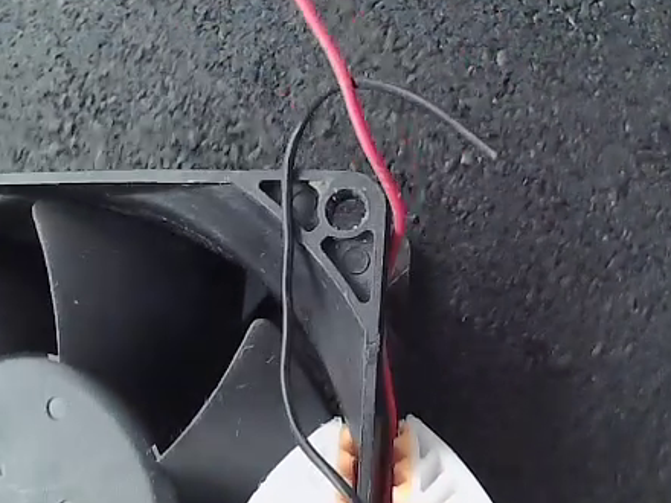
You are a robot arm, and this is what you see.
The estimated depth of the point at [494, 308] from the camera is 12 cm.
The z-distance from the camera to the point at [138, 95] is 14 cm.
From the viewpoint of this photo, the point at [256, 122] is 13 cm away.
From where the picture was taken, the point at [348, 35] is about 13 cm away.
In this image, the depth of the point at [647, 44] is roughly 12 cm.
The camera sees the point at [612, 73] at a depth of 13 cm.
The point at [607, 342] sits 12 cm from the camera.
